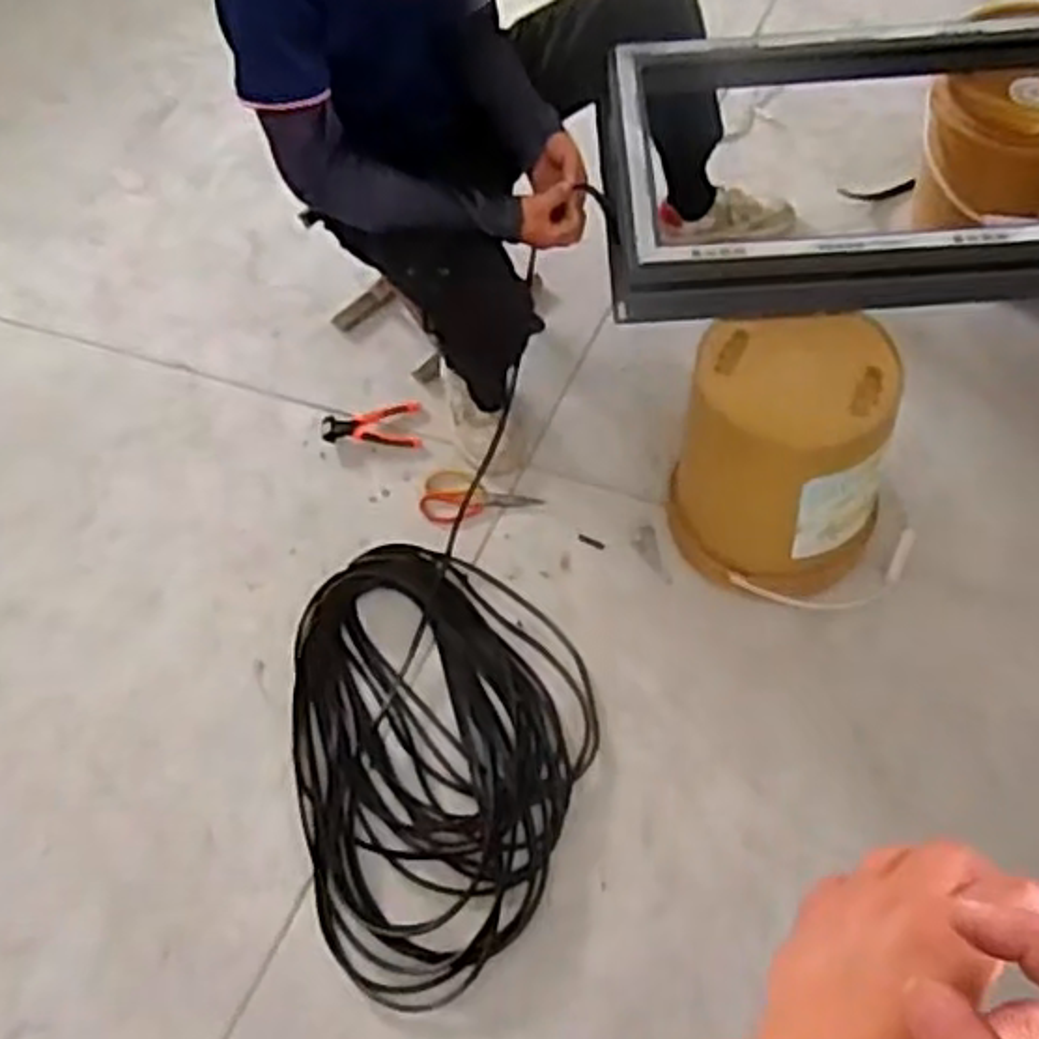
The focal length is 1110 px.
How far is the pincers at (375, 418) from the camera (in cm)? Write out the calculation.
Edges: (321, 435), (420, 437)
True size: about 17.0 cm
Size in pixels = sqrt((420 - 321)^2 + (437 - 435)^2) = 99 px
Depth = focal length * true size / size in pixels = 1110 * 17.0 / 99 = 190.6 cm
